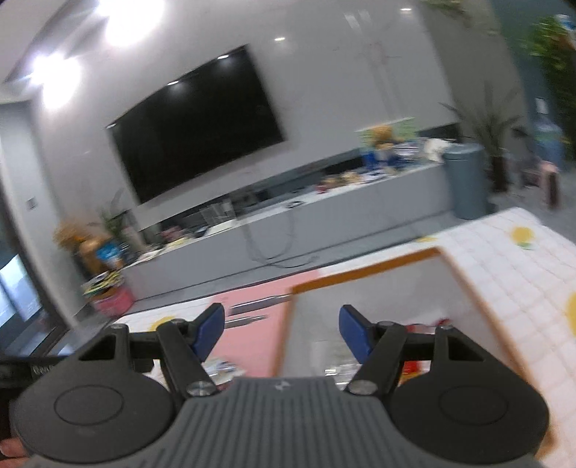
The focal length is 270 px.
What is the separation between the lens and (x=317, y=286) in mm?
362

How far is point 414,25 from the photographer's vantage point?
4.253ft

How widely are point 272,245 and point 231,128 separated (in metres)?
0.777

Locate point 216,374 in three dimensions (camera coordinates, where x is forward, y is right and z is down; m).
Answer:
(0.355, -0.103, 0.203)

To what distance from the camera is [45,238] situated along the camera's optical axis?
6.395 feet

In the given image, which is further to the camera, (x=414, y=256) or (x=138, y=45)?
(x=138, y=45)

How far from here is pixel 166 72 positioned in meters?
1.556

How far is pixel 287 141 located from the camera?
1693mm

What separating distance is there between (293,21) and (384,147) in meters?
1.003

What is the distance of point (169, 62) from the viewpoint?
5.006 ft

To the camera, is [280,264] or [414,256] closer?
[414,256]

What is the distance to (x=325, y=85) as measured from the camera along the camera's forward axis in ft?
5.029

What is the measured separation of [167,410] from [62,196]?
295.0cm

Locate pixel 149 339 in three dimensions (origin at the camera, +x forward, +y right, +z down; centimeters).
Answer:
(8.1, -4.7, 3.6)

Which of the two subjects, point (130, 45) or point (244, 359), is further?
point (130, 45)

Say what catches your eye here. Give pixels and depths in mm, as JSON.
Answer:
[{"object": "orange-walled box", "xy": [364, 274], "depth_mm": 350}]

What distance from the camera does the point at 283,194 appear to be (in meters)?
1.847

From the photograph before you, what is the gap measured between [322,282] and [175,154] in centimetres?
165.8
